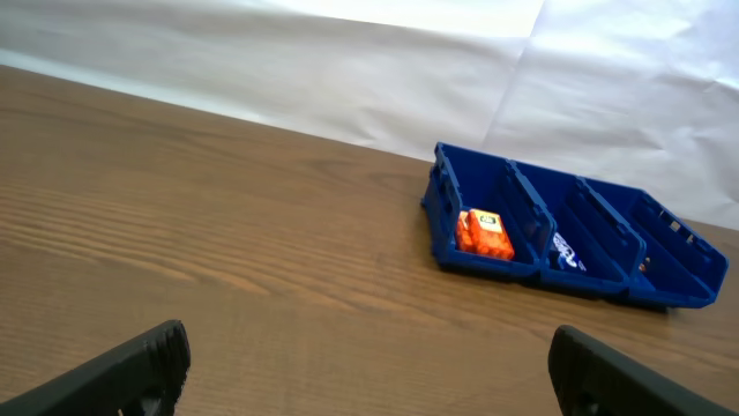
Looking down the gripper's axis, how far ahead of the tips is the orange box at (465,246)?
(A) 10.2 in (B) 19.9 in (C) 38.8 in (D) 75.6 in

A

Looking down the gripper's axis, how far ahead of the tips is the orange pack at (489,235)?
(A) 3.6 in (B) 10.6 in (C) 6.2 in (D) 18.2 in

B

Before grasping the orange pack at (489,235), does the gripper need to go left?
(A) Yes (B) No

B

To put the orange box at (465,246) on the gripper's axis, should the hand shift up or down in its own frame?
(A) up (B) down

B

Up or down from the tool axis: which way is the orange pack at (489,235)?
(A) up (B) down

B

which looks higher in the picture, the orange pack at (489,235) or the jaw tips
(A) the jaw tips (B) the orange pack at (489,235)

B

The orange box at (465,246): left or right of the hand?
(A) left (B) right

B

